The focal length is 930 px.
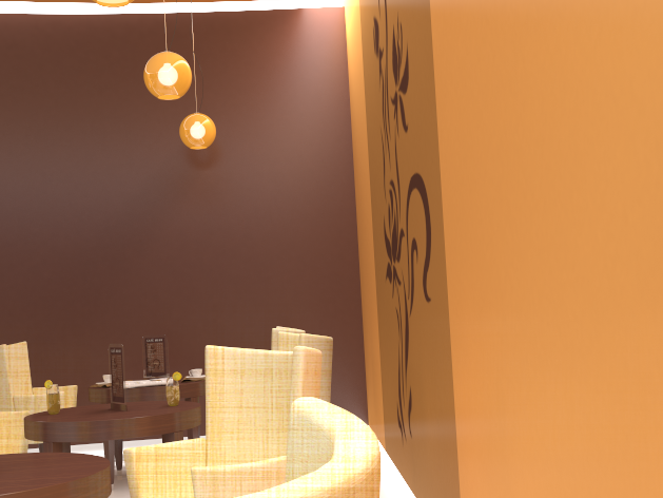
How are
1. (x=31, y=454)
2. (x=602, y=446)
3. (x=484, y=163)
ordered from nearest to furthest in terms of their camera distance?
(x=602, y=446) → (x=484, y=163) → (x=31, y=454)

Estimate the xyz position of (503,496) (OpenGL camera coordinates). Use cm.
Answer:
(51, -74, -277)

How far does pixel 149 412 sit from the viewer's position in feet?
14.8

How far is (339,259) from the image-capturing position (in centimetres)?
820

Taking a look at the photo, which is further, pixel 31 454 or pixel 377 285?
pixel 377 285

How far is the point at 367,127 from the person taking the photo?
264 inches

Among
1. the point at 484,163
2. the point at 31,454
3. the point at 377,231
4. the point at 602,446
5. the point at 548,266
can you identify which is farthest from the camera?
the point at 377,231

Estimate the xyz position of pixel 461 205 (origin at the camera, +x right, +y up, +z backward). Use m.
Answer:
(0.44, 0.15, -3.22)

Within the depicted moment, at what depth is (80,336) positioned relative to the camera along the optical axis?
793 cm

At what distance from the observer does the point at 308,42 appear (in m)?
8.32

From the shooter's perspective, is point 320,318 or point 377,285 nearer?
point 377,285

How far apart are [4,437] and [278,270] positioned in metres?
3.55

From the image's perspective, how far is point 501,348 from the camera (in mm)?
2699

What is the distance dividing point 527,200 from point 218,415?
1629mm

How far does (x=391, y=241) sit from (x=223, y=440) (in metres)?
2.31

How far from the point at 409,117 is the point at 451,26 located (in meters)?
1.21

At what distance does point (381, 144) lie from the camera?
581 cm

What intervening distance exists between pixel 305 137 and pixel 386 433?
2947mm

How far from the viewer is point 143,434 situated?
4.31m

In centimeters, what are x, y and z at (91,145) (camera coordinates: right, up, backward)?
(-208, 90, -807)

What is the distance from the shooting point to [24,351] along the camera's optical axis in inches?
267

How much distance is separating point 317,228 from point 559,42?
626 cm

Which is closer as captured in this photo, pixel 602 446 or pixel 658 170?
pixel 658 170
